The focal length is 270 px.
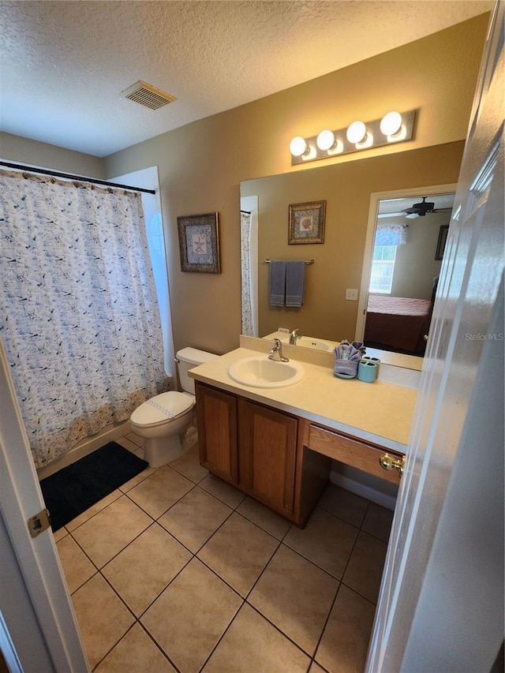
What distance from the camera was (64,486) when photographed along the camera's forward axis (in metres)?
1.87

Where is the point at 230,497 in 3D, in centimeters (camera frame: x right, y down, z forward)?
(-14, 104, 176)

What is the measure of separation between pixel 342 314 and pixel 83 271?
1.81m

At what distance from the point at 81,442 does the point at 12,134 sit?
2365 millimetres

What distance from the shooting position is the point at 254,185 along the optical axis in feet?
5.64

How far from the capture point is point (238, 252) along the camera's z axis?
192 centimetres

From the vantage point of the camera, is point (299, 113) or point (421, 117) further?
point (299, 113)

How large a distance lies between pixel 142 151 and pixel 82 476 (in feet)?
8.49

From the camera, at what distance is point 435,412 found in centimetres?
39

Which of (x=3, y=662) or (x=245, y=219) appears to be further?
(x=245, y=219)

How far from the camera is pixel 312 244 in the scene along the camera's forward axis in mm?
1597

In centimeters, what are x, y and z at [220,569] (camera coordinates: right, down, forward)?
(-16, 116, 136)

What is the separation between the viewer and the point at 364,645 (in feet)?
3.60

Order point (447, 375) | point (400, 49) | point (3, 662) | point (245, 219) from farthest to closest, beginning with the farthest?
1. point (245, 219)
2. point (400, 49)
3. point (3, 662)
4. point (447, 375)

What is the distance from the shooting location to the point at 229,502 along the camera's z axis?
1724 mm

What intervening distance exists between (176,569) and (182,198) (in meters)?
2.37

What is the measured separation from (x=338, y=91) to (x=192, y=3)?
733 millimetres

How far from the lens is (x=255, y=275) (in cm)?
186

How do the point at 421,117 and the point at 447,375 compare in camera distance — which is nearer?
the point at 447,375

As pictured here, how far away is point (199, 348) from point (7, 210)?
1.51 m

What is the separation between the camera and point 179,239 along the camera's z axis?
224 cm

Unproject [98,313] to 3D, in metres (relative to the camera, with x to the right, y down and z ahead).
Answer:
(-1.18, -0.18, 2.09)

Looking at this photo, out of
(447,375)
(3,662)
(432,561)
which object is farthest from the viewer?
(3,662)
